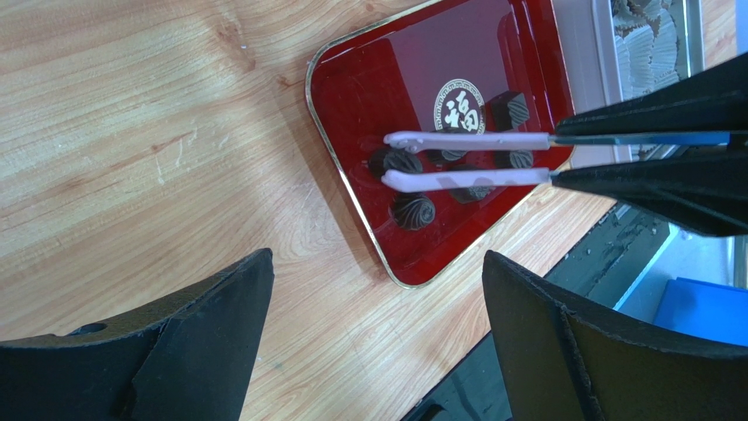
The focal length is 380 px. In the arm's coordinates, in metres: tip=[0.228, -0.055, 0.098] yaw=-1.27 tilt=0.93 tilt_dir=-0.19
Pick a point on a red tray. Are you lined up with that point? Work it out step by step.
Red tray: at (456, 45)
Going straight down, the gripper lands at: (294, 232)
Offset right in the image ~ 0.126 m
Offset up in the image ~ 0.133 m
Image right, in the arm's axes = (cos(yaw), sin(yaw)) = (cos(-1.27), sin(-1.27)) = (0.296, -0.955)
Image up, in the arm's axes = (-sin(yaw), cos(yaw)) = (0.955, 0.296)
Move = offset right * image right + offset up * image up = 0.126 * (0.296, -0.955) + 0.133 * (0.955, 0.296) = (0.164, -0.081) m
Target = tip + move = (0.228, -0.055) + (0.164, -0.081) = (0.392, -0.136) m
Distance to move = sqrt(0.164**2 + (-0.081)**2) = 0.183 m
Lined up (within 0.02 m)? 0.183 >= 0.02, so no
